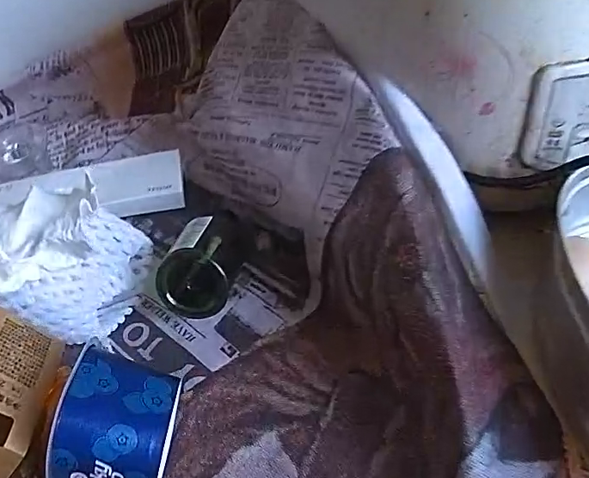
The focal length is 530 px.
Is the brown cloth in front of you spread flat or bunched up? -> bunched up
Estimate the camera's range to the blue paper cup near column 113, row 438. -> 17.6 cm
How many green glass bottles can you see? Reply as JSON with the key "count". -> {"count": 1}
How far is the rice cooker near column 466, row 30 from where the picture was taken? -> 26.0 cm
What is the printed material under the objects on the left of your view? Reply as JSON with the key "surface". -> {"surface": "newspaper"}
How far does the camera sit from the point at column 341, row 327? -> 27.6 cm
